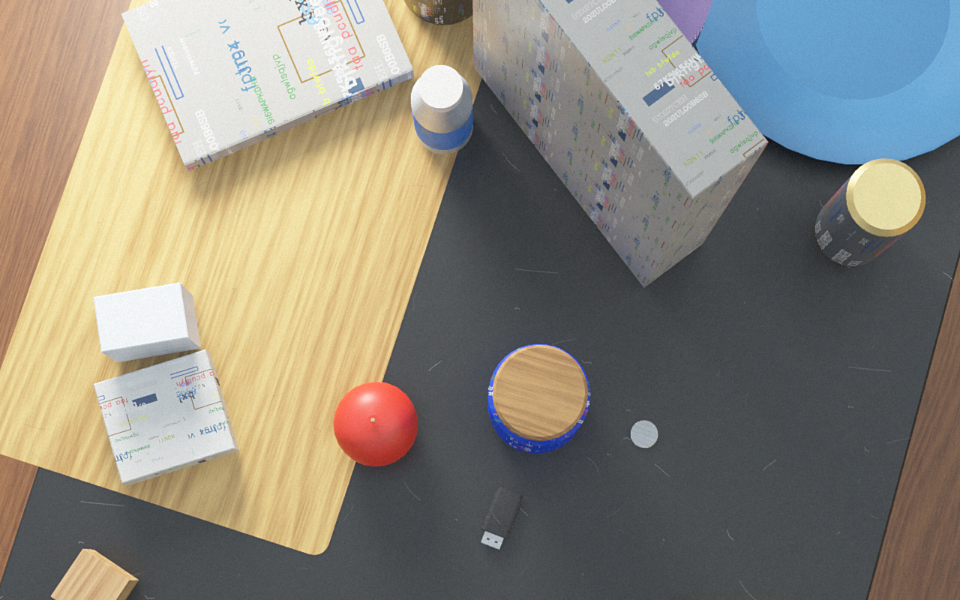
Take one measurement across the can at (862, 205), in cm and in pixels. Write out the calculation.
Real size: about 5.1 cm
Edges: (842, 185), (896, 239)
Apparent size = sqrt((896 - 842)^2 + (239 - 185)^2) = 76 px
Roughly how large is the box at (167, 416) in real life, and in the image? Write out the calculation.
Real size: about 8.5 cm
Edges: (108, 435), (224, 399)
Apparent size = sqrt((224 - 108)^2 + (435 - 399)^2) = 121 px
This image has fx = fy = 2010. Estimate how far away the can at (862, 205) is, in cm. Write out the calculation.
Distance from the camera = focal length * real size / apparent size = 2010 * 5.1 / 76 = 134.9 cm
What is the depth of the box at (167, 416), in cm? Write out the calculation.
Distance from the camera = focal length * real size / apparent size = 2010 * 8.5 / 121 = 141.2 cm
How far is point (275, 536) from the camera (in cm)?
143.7
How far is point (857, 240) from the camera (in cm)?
137.1
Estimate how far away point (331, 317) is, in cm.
145.9
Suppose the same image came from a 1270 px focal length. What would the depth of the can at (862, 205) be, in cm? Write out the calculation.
Distance from the camera = focal length * real size / apparent size = 1270 * 5.1 / 76 = 85.2 cm
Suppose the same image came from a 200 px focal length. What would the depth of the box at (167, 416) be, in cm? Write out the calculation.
Distance from the camera = focal length * real size / apparent size = 200 * 8.5 / 121 = 14.0 cm
